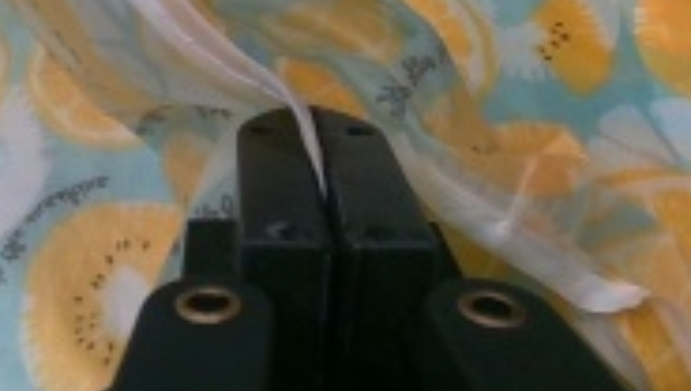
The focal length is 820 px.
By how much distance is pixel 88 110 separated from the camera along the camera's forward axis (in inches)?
7.53

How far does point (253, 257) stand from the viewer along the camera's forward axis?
76 millimetres

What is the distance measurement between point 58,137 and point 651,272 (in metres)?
0.130

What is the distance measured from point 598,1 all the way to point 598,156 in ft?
0.143

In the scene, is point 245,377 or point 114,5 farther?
point 114,5

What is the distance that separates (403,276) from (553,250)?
8.5 cm

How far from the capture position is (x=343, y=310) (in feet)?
0.260

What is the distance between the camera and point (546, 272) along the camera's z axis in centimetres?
15.6

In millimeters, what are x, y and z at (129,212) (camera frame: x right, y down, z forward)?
(-48, 4, 179)

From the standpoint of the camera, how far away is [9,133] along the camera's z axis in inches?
7.44

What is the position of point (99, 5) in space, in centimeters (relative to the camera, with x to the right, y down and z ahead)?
(-3.5, -2.7, 11.2)

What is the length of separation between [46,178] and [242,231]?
121 millimetres

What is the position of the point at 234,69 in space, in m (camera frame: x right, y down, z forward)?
(-0.015, -0.017, 0.106)

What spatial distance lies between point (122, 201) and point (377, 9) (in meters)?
0.071

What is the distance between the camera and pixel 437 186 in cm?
15.5

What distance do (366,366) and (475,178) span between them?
94mm

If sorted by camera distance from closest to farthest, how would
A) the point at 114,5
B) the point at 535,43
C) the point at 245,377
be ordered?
the point at 245,377
the point at 114,5
the point at 535,43

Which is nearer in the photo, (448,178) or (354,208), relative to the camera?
(354,208)

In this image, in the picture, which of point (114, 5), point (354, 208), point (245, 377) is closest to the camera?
point (245, 377)

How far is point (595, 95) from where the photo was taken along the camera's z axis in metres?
0.192

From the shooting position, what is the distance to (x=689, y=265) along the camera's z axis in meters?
0.171

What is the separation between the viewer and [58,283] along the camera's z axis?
0.170 m

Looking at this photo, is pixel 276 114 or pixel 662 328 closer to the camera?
pixel 276 114
